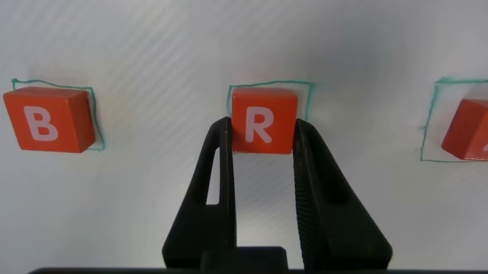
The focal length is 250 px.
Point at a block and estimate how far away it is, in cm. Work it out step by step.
Position in the image: (48, 110)
Opposite edges: (47, 151), (50, 88)
Span in the image = sqrt((50 - 47)^2 + (151 - 88)^2) = 63 px
Actual span ≈ 3.1 cm
Depth = focal length * actual span / span in the image = 250 * 3.1 / 63 = 12.3 cm
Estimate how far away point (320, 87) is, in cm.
12.5
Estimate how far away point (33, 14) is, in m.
0.110
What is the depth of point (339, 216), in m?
0.074
